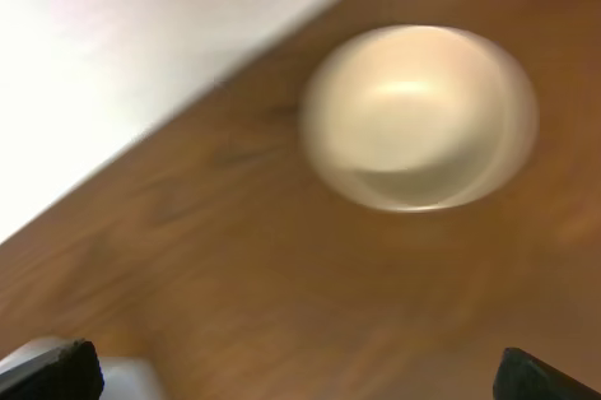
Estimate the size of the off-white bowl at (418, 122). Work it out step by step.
Real size ≈ 21.8 cm
Opposite edges: (303, 118), (536, 118)
Size in the image = 536 - 303 = 233 px
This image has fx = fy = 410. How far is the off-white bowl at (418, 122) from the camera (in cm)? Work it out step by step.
Depth = focal length * real size / size in the image = 410 * 21.8 / 233 = 38.4 cm
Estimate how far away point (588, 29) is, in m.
0.385
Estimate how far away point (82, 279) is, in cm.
42.7
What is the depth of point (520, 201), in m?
0.364
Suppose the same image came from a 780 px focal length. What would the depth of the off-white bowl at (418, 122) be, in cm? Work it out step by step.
Depth = focal length * real size / size in the image = 780 * 21.8 / 233 = 73.0 cm
